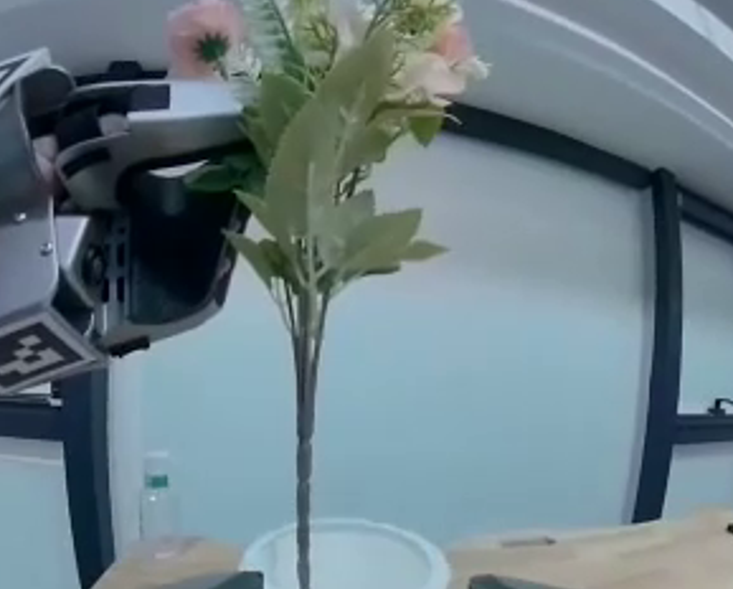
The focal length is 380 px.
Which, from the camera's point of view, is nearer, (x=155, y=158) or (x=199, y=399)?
(x=155, y=158)

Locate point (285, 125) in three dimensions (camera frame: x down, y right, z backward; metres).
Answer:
(-0.071, -0.033, -0.158)

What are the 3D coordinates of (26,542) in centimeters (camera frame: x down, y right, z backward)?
(58.2, -90.7, -65.7)

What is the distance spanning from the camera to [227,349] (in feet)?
3.02

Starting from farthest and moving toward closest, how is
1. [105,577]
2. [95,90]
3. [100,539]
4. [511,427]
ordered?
[511,427] > [100,539] > [105,577] > [95,90]

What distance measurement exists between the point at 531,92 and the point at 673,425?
3.714 feet

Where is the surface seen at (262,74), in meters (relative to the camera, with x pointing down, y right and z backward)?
(-0.093, -0.043, -0.155)

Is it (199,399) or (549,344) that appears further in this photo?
(549,344)

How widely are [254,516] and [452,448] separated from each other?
57.2 cm

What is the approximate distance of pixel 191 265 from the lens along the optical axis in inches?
7.24

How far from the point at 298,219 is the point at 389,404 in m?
0.88

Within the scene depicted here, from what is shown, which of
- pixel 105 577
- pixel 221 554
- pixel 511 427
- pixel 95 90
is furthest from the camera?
pixel 511 427

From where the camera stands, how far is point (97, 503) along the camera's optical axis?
699 millimetres

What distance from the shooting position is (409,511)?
3.033 feet

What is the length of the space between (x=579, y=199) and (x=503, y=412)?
2.473ft

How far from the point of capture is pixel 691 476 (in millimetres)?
1146

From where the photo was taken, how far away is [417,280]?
1042mm

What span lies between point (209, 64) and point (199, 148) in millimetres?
78

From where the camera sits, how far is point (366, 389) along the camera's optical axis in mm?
965

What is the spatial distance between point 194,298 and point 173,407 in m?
0.84

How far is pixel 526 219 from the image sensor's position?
1145 millimetres

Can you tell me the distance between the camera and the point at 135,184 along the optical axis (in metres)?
0.18
